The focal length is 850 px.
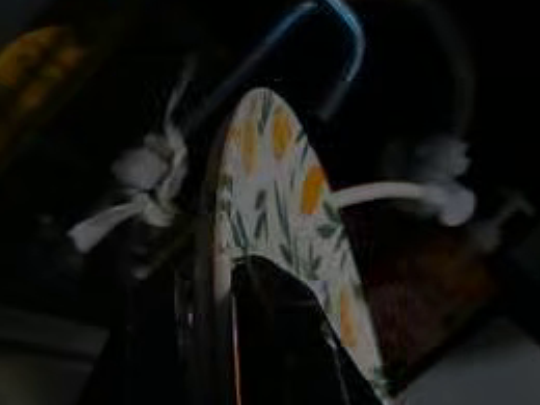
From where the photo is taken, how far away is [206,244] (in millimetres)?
108

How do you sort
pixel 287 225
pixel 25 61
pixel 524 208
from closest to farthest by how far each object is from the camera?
pixel 287 225 → pixel 25 61 → pixel 524 208

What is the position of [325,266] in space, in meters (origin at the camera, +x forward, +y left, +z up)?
(0.211, -0.013, -0.016)

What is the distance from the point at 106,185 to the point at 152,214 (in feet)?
0.136

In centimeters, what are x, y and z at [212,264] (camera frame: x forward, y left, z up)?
(10.5, 0.7, -0.8)

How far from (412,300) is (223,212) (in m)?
0.703

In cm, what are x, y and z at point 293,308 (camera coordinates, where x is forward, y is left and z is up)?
(9.5, -0.3, -1.2)

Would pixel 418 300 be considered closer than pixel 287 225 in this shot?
No

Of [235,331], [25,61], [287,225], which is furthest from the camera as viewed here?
[25,61]

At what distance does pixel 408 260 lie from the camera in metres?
0.796

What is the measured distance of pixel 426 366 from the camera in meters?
0.956

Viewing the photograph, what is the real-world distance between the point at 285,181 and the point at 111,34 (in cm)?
25.2

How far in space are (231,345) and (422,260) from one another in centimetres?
71.5

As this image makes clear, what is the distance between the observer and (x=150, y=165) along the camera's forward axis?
1.755 feet

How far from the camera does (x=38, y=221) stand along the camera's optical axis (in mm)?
550

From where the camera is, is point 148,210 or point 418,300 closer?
point 148,210

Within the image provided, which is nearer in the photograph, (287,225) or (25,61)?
(287,225)

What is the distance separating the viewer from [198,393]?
90 mm

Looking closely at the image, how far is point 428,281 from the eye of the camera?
2.612ft

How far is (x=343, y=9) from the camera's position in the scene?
335 mm

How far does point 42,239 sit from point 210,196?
0.453 m

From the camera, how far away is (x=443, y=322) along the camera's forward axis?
0.800 meters

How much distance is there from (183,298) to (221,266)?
0.034ft
